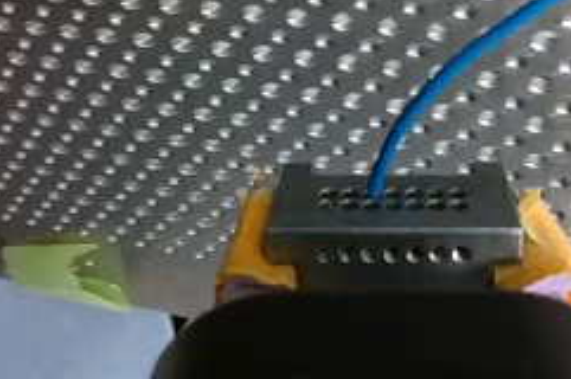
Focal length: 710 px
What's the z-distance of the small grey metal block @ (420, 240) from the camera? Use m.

Depth: 0.115 meters.

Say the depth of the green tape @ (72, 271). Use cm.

The camera is 44.7 centimeters from the green tape @ (72, 271).

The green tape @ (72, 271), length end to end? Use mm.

Roughly 86 millimeters.

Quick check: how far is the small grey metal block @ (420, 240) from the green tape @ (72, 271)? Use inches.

About 15.5 inches.

